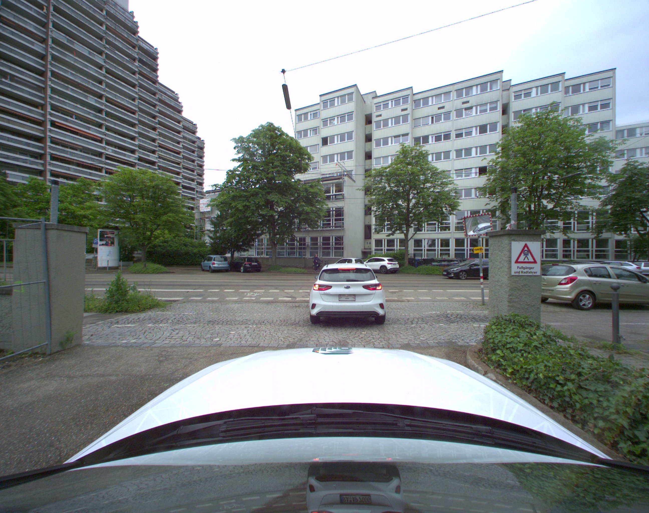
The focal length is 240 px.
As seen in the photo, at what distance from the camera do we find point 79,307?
3997 mm

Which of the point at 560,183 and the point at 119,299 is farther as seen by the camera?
the point at 560,183

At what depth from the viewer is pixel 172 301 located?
937 cm

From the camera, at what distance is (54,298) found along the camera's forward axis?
368 cm

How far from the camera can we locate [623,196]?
2499 centimetres

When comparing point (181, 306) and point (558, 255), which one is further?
point (558, 255)

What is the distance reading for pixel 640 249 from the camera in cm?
3073

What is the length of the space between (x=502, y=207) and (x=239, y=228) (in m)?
32.3

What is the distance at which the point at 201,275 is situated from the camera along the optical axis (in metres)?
19.1

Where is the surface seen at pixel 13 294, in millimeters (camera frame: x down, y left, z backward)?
(596, 4867, -3746)

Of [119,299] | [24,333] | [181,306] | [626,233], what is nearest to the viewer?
[24,333]

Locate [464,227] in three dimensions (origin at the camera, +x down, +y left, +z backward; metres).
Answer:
(-0.93, -4.57, -8.19)

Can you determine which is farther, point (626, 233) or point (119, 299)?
point (626, 233)

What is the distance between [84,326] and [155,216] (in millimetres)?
23892

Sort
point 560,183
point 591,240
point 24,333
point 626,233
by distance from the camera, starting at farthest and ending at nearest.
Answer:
point 591,240 → point 626,233 → point 560,183 → point 24,333

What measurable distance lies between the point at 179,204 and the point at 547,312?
29760mm

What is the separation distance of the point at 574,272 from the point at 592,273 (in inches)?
23.7

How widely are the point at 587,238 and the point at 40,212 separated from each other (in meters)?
78.5

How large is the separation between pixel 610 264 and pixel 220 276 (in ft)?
64.8

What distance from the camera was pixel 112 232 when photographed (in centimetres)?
2352

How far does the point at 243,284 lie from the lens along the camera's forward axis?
43.1 feet

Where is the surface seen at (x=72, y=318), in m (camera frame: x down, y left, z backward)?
(1.01, 4.14, -3.91)

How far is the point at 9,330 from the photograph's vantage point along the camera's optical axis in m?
3.74
